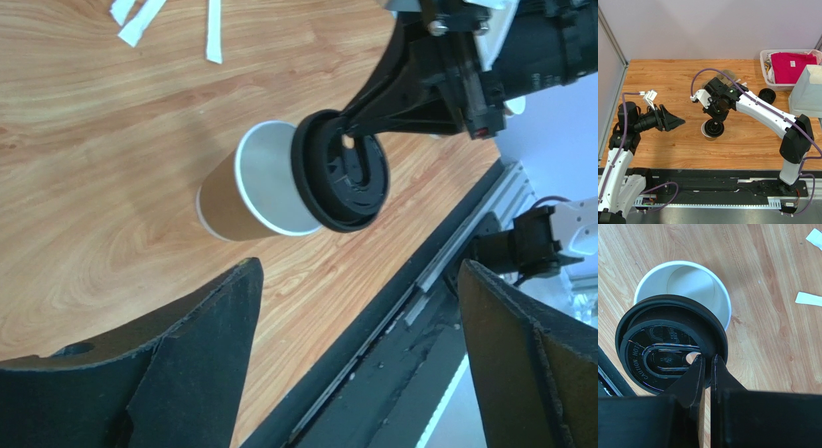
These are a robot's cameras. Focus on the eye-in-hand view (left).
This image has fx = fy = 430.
Prompt: In 3D, how far are the fingertips from the lid seen at [341, 172]? In millimetres, please.
Response: 148

